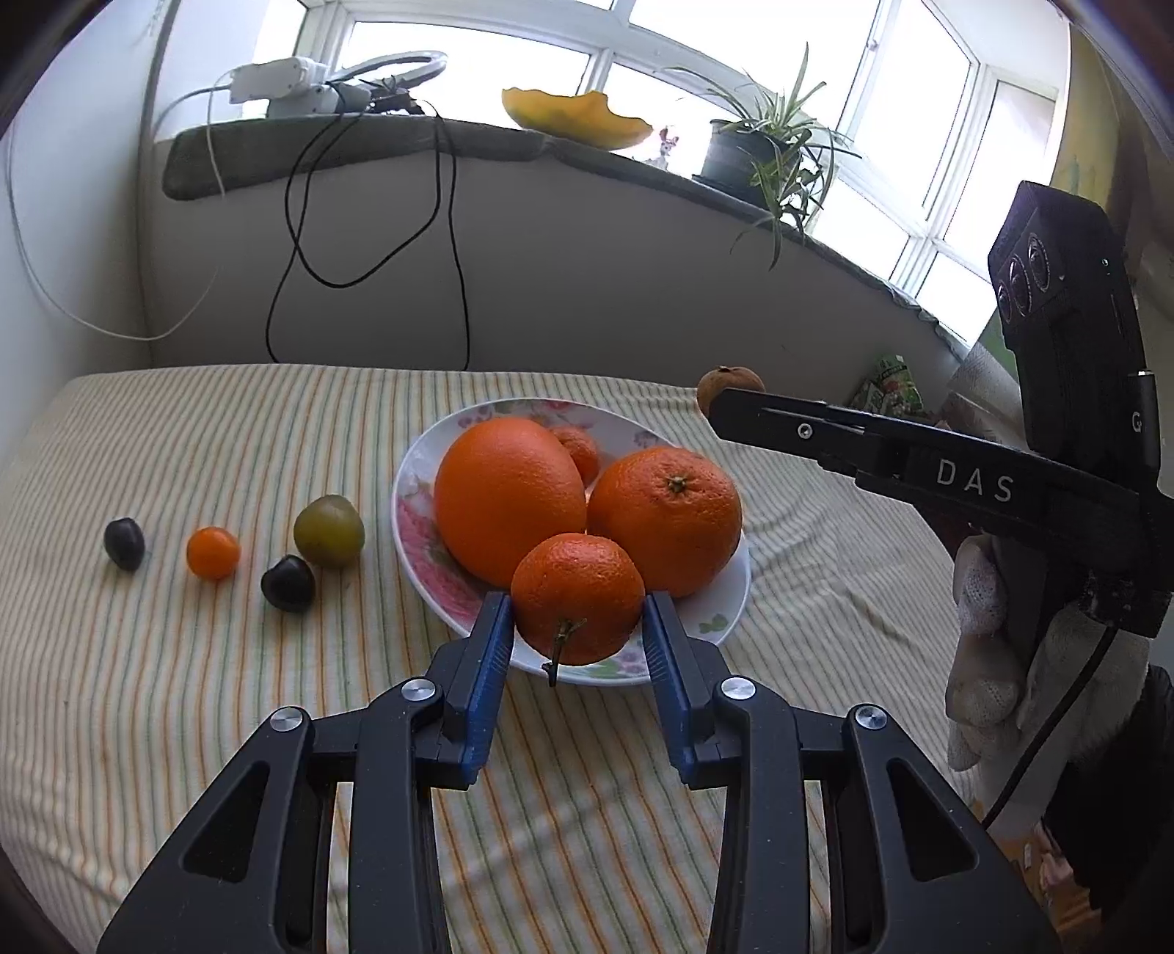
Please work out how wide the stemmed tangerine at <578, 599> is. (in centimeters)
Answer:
I'd say 3.5 centimeters.
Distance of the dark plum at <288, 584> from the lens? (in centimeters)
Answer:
Looks like 15.5 centimeters.
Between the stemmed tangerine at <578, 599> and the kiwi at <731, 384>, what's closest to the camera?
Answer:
Pretty sure it's the stemmed tangerine.
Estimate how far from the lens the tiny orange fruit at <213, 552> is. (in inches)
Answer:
Estimated at 5.9 inches.
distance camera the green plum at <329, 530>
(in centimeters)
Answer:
It's about 17.2 centimeters away.
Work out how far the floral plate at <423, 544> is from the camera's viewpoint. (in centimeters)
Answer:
I'd say 17.8 centimeters.
